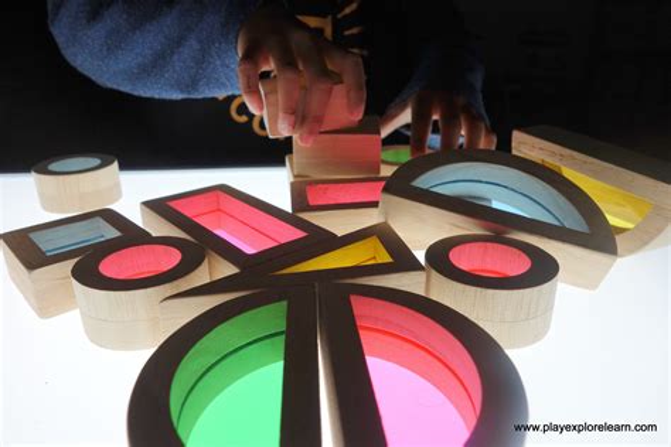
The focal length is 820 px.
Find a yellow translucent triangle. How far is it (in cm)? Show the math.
Pixel: (344, 258)
Endpoints: (275, 272), (385, 249)
Apparent span = √((385 − 275)² + (272 − 249)²) = 112 px
Physical span ≈ 6.3 cm
Distance = focal length × physical span / apparent span = 820 × 6.3 / 112 = 46.1 cm
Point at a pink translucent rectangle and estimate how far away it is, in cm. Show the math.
Pixel: (237, 221)
Endpoints: (170, 201), (302, 236)
Apparent span = √((302 − 170)² + (236 − 201)²) = 137 px
Physical span ≈ 8.5 cm
Distance = focal length × physical span / apparent span = 820 × 8.5 / 137 = 50.9 cm
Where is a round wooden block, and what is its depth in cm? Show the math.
Pixel: (133, 287)
Endpoints: (84, 324), (196, 244)
Apparent span = √((196 − 84)² + (324 − 244)²) = 138 px
Physical span ≈ 7.1 cm
Distance = focal length × physical span / apparent span = 820 × 7.1 / 138 = 42.2 cm
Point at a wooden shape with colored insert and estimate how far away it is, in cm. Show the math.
Pixel: (306, 269)
Endpoints: (159, 306), (411, 252)
Apparent span = √((411 − 159)² + (306 − 252)²) = 258 px
Physical span ≈ 13.5 cm
Distance = focal length × physical span / apparent span = 820 × 13.5 / 258 = 42.9 cm
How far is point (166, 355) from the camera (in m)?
0.351
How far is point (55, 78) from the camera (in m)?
0.714
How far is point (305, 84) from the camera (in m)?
0.503
